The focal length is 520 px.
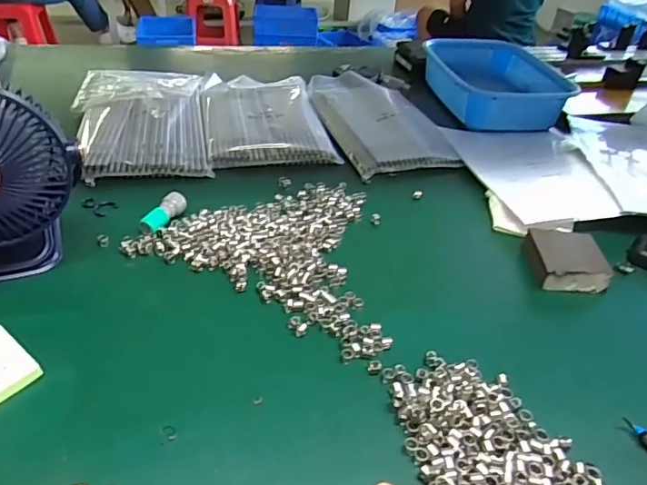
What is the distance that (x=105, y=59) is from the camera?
1.07 meters

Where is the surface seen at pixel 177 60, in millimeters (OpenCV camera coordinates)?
(-306, -382, 1074)

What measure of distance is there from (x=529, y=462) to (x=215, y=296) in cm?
30.2

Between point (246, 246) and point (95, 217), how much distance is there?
0.608 feet

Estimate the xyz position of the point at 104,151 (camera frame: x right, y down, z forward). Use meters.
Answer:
(-0.291, -0.122, 0.680)

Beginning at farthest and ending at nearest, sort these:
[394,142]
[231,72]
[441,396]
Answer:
[231,72]
[394,142]
[441,396]

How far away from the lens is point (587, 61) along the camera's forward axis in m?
1.23

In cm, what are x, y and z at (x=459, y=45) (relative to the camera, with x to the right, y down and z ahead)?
(28.1, -40.8, 107.6)

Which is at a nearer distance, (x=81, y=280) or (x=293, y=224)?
(x=81, y=280)

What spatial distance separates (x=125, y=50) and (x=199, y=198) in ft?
2.12

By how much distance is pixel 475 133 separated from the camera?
91.5 cm

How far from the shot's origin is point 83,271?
51.4 centimetres

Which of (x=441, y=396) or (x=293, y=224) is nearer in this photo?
(x=441, y=396)

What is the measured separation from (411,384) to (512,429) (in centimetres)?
8.1

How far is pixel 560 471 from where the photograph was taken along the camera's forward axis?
1.211 ft

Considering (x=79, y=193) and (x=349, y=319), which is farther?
(x=79, y=193)

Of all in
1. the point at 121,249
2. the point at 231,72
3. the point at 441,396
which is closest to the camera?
the point at 441,396

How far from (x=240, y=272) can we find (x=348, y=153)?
12.33 inches

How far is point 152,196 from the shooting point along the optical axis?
0.63 m

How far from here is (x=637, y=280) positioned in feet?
1.88

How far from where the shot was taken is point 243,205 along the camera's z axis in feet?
2.05

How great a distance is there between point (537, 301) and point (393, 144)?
0.32 m

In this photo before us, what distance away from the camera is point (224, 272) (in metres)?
0.52
